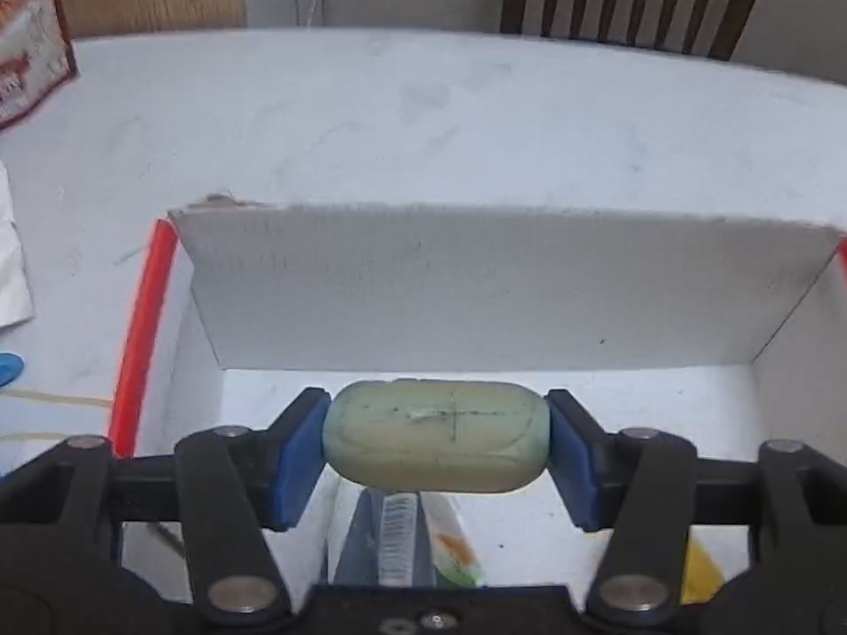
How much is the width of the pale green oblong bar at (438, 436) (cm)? 2.2
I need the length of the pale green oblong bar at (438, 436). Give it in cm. 4.3
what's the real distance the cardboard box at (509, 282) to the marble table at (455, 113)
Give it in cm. 19.3
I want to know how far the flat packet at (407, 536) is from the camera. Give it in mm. 194
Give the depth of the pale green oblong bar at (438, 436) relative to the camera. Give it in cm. 11.9
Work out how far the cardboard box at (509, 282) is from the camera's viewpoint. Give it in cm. 25.4
